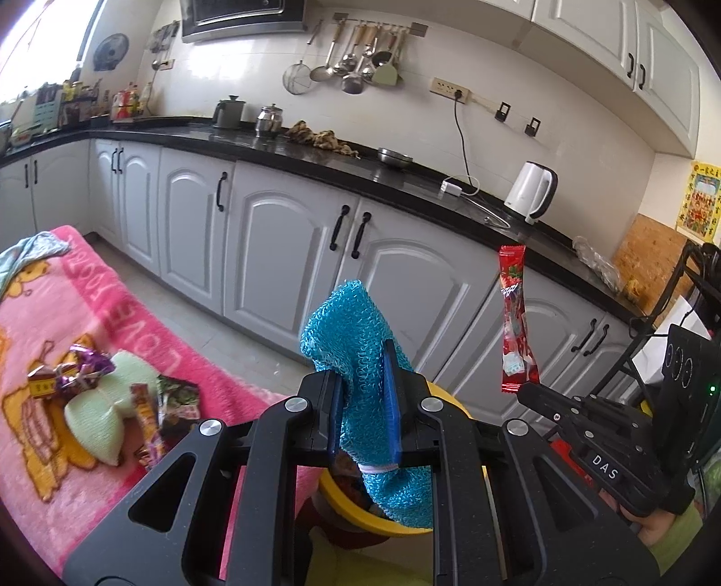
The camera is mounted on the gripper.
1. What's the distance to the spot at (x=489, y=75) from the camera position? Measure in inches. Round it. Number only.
32
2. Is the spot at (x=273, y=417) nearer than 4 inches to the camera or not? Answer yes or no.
yes
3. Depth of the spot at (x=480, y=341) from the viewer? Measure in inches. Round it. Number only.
29
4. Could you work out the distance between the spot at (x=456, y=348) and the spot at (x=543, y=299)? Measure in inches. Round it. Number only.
12
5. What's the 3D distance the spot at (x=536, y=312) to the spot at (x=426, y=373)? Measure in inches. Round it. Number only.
15
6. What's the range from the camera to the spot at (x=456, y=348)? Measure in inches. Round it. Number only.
30
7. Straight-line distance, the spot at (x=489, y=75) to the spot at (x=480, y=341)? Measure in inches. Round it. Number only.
42
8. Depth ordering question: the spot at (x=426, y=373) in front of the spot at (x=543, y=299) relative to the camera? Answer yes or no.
no
